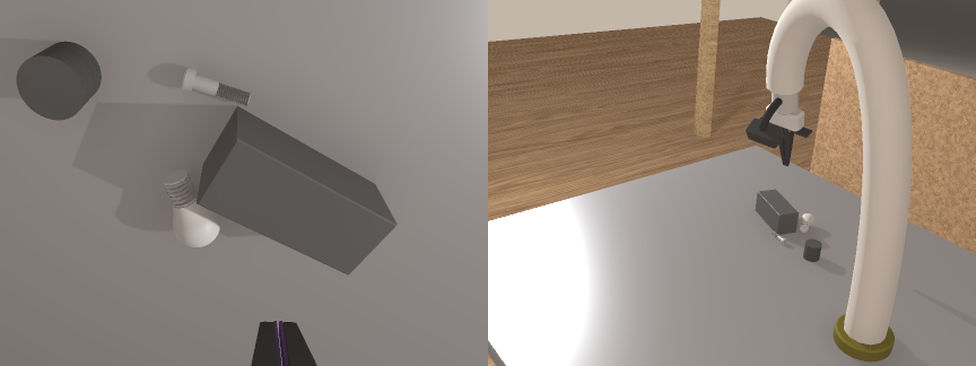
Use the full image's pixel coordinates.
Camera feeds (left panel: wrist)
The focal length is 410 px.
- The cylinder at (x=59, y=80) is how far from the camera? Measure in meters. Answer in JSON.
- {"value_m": 0.200}
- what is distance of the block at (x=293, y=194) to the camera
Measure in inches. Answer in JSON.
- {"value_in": 8.4}
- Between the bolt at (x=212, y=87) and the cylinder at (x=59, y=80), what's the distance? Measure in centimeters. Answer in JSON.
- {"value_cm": 7.4}
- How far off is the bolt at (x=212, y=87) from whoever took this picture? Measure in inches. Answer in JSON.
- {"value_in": 8.8}
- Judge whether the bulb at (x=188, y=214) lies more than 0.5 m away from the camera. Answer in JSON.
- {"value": false}
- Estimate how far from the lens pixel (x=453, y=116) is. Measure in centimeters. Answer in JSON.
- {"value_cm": 24.2}
